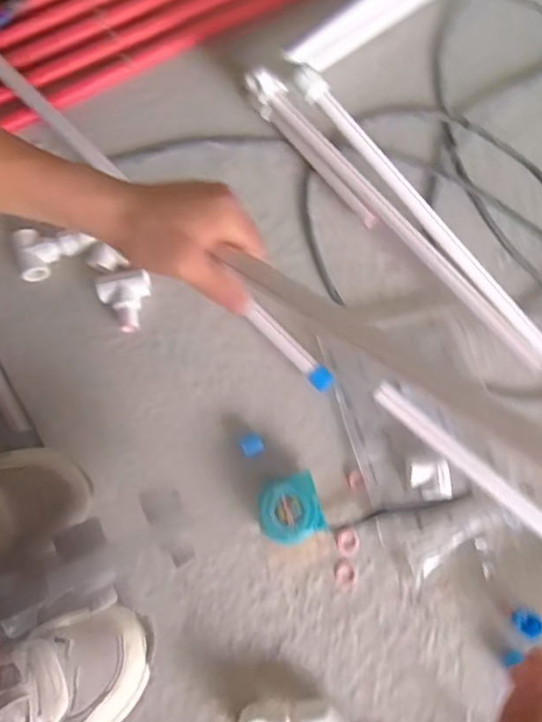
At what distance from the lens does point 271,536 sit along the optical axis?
1.822 ft

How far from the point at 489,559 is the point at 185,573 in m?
0.302

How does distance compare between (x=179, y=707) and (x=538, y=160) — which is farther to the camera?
(x=538, y=160)

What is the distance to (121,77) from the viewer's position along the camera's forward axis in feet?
2.404

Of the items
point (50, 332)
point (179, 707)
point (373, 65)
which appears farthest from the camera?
point (373, 65)

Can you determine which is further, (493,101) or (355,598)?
(493,101)

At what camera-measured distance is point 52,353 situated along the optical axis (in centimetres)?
65.0

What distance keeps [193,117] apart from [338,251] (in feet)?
0.848

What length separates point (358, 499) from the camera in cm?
58.7

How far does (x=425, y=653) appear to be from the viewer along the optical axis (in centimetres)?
56.2

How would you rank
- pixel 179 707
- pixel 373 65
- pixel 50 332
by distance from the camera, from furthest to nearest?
pixel 373 65 → pixel 50 332 → pixel 179 707

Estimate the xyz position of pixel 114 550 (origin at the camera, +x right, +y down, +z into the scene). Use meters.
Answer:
(-0.132, 0.160, 0.502)

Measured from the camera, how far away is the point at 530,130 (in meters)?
0.686

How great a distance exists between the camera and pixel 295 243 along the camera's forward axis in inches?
26.54

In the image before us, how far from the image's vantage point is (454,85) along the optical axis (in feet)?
2.455

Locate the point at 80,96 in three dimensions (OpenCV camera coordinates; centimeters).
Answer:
(-24.1, -33.5, 72.1)

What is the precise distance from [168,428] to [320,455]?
16.5cm

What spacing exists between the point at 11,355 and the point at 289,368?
12.20 inches

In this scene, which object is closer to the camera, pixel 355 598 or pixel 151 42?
pixel 355 598

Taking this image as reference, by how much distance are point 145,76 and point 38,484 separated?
51.8 cm

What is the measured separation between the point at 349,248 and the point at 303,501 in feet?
0.963

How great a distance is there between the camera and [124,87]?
2.391 feet

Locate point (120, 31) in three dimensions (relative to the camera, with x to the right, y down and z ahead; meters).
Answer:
(-0.199, -0.437, 0.747)
